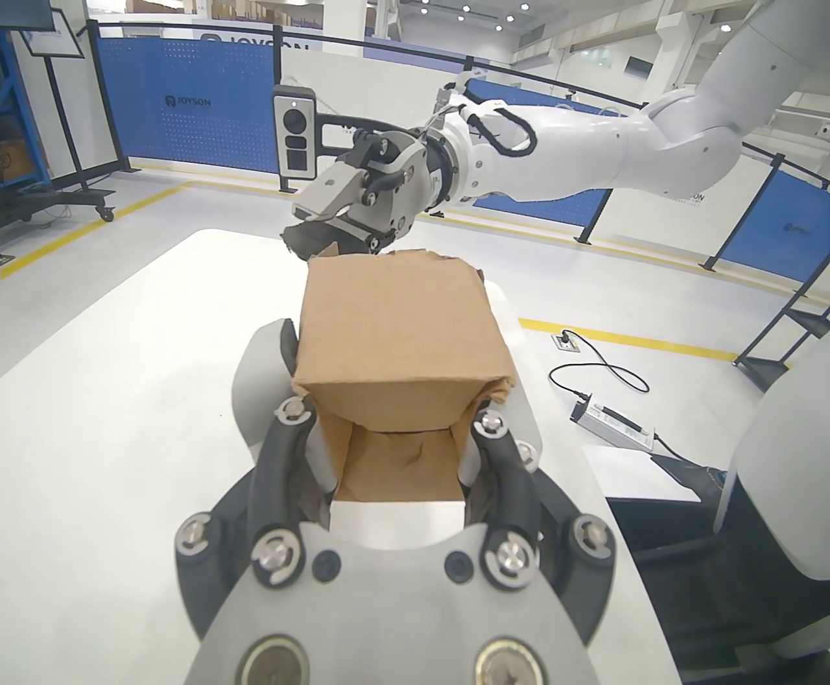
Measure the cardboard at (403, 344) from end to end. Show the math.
Actual size: about 10.5 cm
Opposite edges: (402, 252), (406, 500)
Size in pixels = sqrt((406 - 402)^2 + (500 - 252)^2) = 248 px
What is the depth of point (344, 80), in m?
2.278
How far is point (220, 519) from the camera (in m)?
0.072
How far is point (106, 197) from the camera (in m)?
2.171
